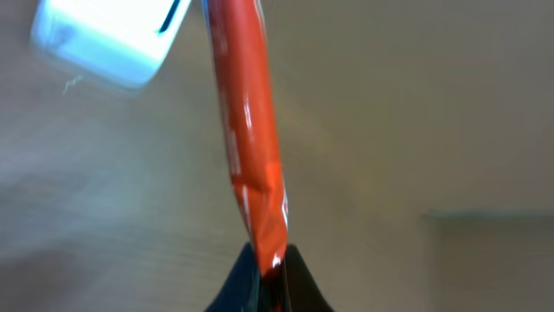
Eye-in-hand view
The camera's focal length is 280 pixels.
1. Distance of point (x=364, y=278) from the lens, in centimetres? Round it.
~50 centimetres
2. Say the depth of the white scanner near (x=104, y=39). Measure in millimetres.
~219 millimetres
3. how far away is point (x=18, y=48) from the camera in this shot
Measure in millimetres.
~223 millimetres
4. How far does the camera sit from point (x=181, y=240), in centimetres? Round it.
~28 centimetres
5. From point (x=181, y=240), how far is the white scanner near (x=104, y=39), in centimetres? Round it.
~19 centimetres
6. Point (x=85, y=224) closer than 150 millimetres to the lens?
No
